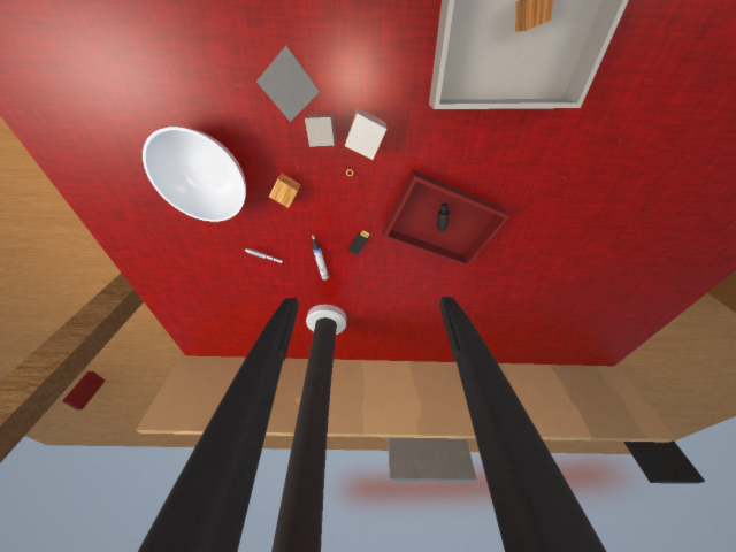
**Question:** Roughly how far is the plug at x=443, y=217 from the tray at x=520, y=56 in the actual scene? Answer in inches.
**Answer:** About 7.9 in.

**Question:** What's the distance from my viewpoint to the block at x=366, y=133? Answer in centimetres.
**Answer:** I'd estimate 31.3 cm.

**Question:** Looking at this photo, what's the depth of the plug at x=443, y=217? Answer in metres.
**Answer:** About 0.408 m from the camera.

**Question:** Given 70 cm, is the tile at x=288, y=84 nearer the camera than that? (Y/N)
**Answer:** Y

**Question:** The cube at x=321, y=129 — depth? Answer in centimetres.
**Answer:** Roughly 31.7 cm from the viewpoint.

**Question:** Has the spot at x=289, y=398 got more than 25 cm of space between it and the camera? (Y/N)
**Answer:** Y

